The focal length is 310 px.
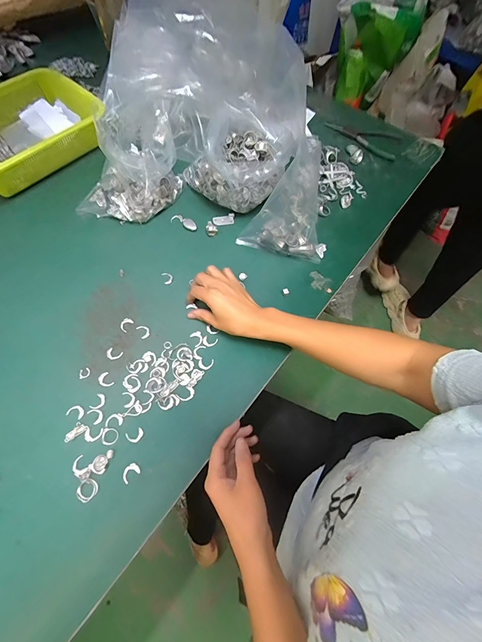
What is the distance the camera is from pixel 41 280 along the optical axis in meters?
0.485

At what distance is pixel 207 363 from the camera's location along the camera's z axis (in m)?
0.438

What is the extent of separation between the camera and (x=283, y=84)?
0.675 meters

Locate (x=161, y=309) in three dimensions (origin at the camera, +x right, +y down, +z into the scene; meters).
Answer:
(-0.122, -0.018, 0.470)

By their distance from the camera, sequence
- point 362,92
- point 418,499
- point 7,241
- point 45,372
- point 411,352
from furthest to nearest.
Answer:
point 362,92 → point 7,241 → point 45,372 → point 411,352 → point 418,499

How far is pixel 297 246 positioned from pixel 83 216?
383 mm

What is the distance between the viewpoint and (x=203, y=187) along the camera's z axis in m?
0.551

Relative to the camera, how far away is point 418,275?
157.6 centimetres

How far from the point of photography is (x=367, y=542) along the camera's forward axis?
21.7 cm

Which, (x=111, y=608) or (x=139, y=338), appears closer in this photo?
(x=139, y=338)

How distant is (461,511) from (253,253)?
426 mm

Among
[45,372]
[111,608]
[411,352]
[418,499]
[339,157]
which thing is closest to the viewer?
[418,499]

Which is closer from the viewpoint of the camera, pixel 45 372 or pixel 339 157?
pixel 45 372

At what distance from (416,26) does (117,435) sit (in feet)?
5.715

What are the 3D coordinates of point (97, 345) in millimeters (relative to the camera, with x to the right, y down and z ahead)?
(-208, 35, 443)

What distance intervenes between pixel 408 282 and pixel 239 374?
3.848 feet

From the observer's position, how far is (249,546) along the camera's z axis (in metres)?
0.299

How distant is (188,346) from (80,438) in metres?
0.179

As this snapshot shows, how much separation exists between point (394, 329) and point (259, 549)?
1.212 metres

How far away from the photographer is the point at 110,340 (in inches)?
17.61

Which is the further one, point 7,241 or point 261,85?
point 261,85

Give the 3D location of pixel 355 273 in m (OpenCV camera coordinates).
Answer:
(0.454, -0.189, 1.209)

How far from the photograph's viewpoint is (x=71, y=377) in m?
0.421
